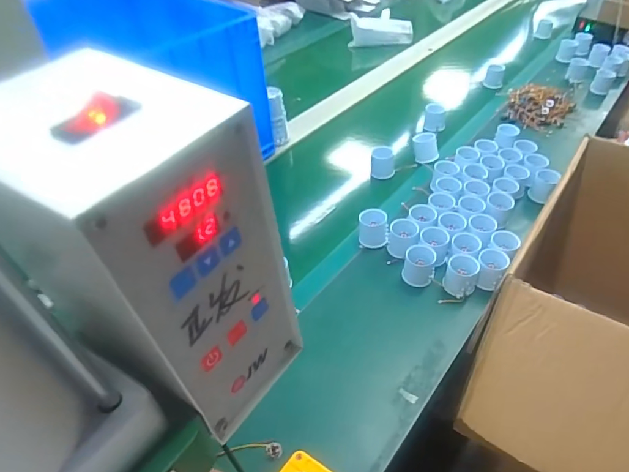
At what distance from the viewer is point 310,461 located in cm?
48.5

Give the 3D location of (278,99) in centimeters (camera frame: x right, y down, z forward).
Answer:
(-7.5, -31.2, 109.5)

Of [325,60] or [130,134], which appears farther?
[325,60]

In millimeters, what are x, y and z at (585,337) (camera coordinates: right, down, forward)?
(319, 118, 474)

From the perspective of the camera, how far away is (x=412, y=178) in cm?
101.3

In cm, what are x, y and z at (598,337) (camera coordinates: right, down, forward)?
(33.1, 11.7, 46.7)

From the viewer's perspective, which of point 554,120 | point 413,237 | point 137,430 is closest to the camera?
point 137,430

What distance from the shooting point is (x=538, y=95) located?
3.972 ft

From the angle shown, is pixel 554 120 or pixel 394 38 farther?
pixel 394 38

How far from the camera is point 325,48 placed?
1714 millimetres

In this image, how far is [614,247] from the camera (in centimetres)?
105.3

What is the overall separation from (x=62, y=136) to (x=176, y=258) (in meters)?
0.057

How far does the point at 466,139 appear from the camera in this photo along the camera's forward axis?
1153 millimetres

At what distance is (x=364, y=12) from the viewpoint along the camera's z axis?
1.983 meters

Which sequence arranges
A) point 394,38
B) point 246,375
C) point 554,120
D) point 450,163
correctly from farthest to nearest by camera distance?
point 394,38
point 554,120
point 450,163
point 246,375

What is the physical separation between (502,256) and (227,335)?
61.0 cm

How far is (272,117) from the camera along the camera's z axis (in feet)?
3.591

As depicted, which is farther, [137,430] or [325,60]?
[325,60]

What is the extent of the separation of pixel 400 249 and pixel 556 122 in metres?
0.689

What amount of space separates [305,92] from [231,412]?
160.1 cm

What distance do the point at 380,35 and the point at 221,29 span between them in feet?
3.070

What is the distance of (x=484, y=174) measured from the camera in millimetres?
909

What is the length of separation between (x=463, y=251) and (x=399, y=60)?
1.077 m
